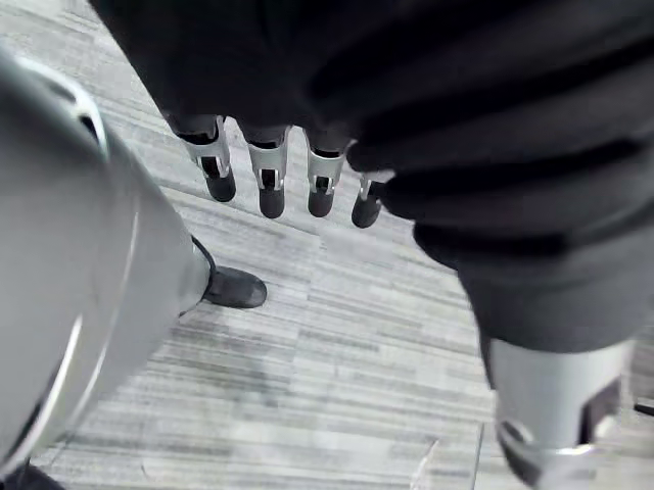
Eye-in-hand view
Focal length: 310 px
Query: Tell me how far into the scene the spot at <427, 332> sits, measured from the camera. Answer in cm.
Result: The spot at <427, 332> appears at a camera distance of 69.0 cm.
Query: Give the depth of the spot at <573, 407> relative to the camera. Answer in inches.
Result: The spot at <573, 407> sits 3.5 in from the camera.
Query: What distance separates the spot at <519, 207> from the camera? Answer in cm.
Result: The z-distance from the camera to the spot at <519, 207> is 6.2 cm.
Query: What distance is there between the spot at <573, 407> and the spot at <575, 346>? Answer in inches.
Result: Going straight from the spot at <573, 407> to the spot at <575, 346> covers 0.9 in.
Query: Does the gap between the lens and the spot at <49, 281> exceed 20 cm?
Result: no
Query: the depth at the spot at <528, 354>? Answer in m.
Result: The spot at <528, 354> has a depth from the camera of 0.088 m.
